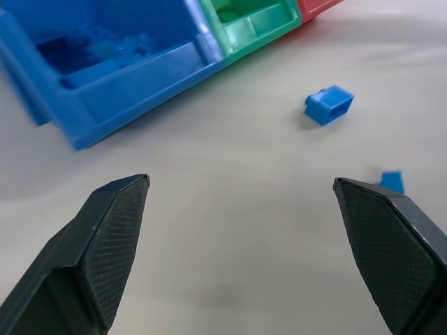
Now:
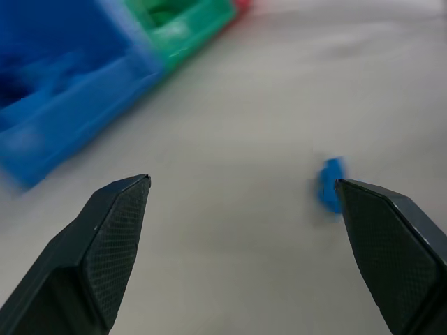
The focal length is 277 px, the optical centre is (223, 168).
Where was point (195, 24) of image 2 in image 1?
[261, 26]
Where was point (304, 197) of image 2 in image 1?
hidden
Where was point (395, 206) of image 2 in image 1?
on the gripper
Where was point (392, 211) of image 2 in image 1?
on the gripper
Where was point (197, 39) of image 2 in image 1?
[260, 40]
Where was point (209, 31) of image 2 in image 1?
[273, 34]
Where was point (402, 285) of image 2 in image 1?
on the gripper
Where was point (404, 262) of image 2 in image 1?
on the gripper
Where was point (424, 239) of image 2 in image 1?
on the gripper
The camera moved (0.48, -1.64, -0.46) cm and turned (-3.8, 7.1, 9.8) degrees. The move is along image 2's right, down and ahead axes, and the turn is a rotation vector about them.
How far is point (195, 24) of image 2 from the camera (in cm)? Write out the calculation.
Same point in image 1: (261, 26)
Lens distortion: small
Without the rotation = (261, 26) rotated by (3.8, -7.1, -9.8) degrees = (200, 1)
Shift in y = 1 - 24 = -23 px
Pixels from centre = 1 - 168 = -167 px
Depth = (focal length × move down - pixels from centre × move ahead) / shift = (277 × (-1.64) - (-167) × (-0.46)) / (-23) = (-454.28 - 76.82) / (-23) = -531.1 / (-23) = 23.1 cm
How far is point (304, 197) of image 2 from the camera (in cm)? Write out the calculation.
Same point in image 1: hidden, so can't triangulate
Depth ≈ 15.9 cm
